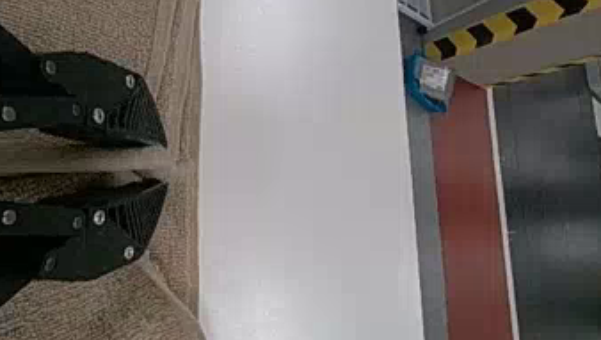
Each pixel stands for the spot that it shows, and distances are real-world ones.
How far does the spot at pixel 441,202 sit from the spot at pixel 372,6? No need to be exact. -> Roughly 1.9 metres.
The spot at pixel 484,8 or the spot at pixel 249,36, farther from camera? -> The spot at pixel 484,8.
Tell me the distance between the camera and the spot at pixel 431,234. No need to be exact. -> Roughly 2.0 metres.
